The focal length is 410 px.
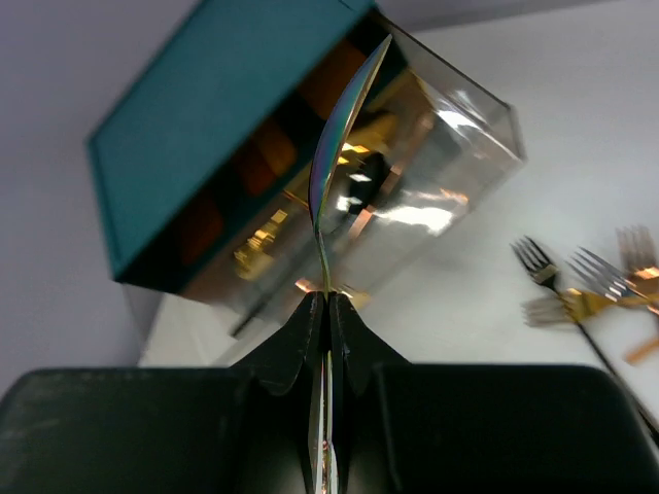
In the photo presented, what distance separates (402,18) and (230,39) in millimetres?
327

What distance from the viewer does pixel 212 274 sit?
0.432 meters

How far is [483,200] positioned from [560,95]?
14.1cm

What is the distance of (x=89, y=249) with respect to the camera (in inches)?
24.78

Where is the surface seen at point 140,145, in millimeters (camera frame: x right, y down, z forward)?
(-196, -106, 426)

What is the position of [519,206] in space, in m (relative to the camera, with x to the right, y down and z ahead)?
(0.204, -0.041, 0.425)

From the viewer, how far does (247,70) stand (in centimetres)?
36.1

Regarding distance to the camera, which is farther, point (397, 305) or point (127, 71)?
point (127, 71)

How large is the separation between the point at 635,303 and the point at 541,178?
0.488 ft

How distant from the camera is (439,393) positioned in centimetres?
3.3

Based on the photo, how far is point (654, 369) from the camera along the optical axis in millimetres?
326

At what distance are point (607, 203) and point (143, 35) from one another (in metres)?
0.684

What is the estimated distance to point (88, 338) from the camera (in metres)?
0.649

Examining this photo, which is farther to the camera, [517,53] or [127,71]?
[127,71]

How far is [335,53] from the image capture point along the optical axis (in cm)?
39.8

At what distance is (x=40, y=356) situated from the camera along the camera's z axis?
0.597m

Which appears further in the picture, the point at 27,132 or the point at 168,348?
the point at 168,348

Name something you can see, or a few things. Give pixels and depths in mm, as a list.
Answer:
- thin shiny spoon [346, 113]: 126 mm
